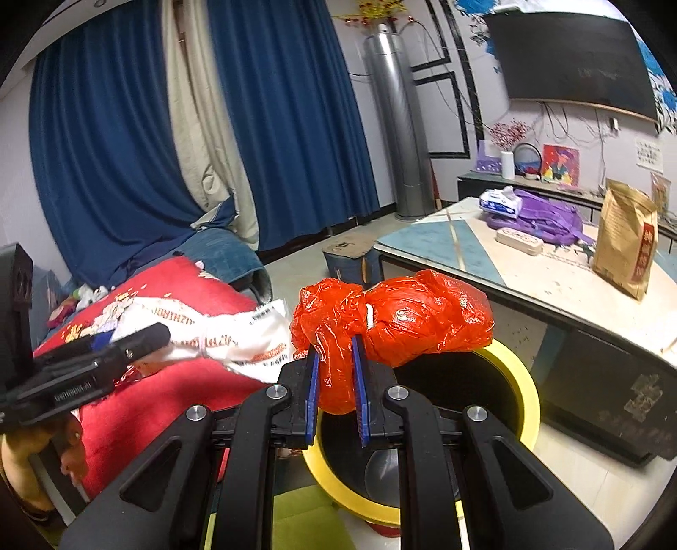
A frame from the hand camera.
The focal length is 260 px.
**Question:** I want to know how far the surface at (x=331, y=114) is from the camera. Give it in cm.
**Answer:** 187.2 centimeters

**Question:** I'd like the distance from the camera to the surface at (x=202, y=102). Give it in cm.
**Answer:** 131.3 centimeters

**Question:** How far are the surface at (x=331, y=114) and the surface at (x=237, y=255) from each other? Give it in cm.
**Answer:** 155.9 centimeters

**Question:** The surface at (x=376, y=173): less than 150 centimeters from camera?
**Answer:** no

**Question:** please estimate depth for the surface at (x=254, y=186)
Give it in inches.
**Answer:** 71.3 inches

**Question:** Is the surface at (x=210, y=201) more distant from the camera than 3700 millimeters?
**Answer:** no

